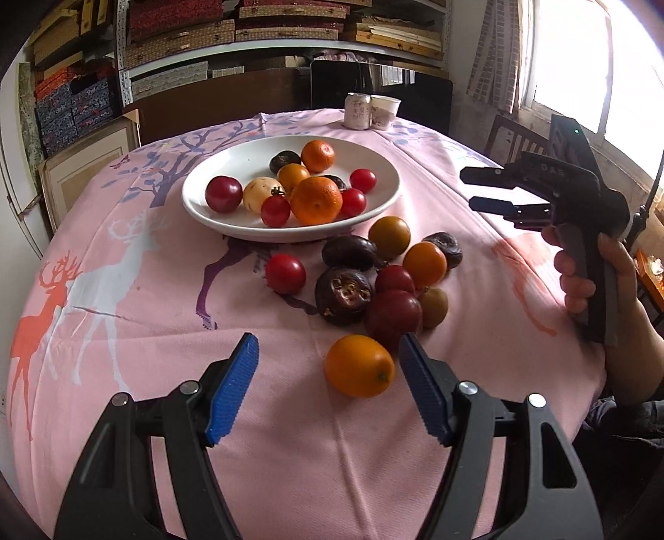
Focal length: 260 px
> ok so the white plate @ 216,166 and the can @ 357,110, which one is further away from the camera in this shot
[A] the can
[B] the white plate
A
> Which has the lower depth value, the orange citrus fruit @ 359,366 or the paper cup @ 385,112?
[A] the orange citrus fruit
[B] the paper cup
A
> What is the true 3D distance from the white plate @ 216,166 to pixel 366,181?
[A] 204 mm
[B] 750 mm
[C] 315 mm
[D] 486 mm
A
